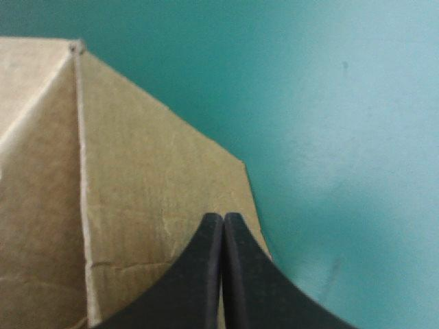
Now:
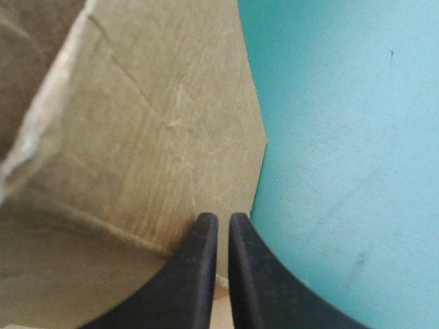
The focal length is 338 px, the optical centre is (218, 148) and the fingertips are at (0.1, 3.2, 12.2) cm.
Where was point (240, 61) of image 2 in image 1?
[192, 141]
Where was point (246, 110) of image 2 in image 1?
[216, 166]
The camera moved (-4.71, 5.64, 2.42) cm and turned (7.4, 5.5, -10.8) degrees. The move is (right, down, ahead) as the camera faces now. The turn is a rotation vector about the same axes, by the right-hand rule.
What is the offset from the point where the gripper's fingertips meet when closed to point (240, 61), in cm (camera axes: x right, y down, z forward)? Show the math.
Same point in image 1: (192, 141)
Lens distortion: small
Without the rotation = (192, 141) rotated by (-7.4, -5.5, 10.8) degrees = (157, 177)
Parallax in y = 177 - 61 = 116 px
Pixels from centre = 177 - 148 = 29 px
Depth = (focal length × move down - pixels from centre × move ahead) / parallax = (338 × 5.64 - 29 × 2.42) / 116 = (1906.32 - 70.18) / 116 = 1836.14 / 116 = 15.8 cm
Right of the camera = (x - centre x) × depth / focal length = (240 - 218) × 15.8 / 338 = 1.0 cm
Down from the camera = (y - centre y) × depth / focal length = (61 - 148) × 15.8 / 338 = -4.1 cm
From the fingertips = (right, down, depth) - fingertips = (1.0, -4.1, 15.8) - (0.1, 3.2, 12.2) = (0.9, -7.3, 3.6) cm
Between the fingers? no
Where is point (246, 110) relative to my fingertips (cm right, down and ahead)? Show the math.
Same point in image 1: (216, 166)
Lens distortion: small
Without the rotation = (216, 166) rotated by (-7.4, -5.5, 10.8) degrees = (176, 207)
Parallax in y = 207 - 110 = 97 px
Pixels from centre = 207 - 148 = 59 px
Depth = (focal length × move down - pixels from centre × move ahead) / parallax = (338 × 5.64 - 59 × 2.42) / 97 = (1906.32 - 142.78) / 97 = 1763.54 / 97 = 18.2 cm
Right of the camera = (x - centre x) × depth / focal length = (246 - 218) × 18.2 / 338 = 1.5 cm
Down from the camera = (y - centre y) × depth / focal length = (110 - 148) × 18.2 / 338 = -2.0 cm
From the fingertips = (right, down, depth) - fingertips = (1.5, -2.0, 18.2) - (0.1, 3.2, 12.2) = (1.4, -5.2, 6.0) cm
Between the fingers? no
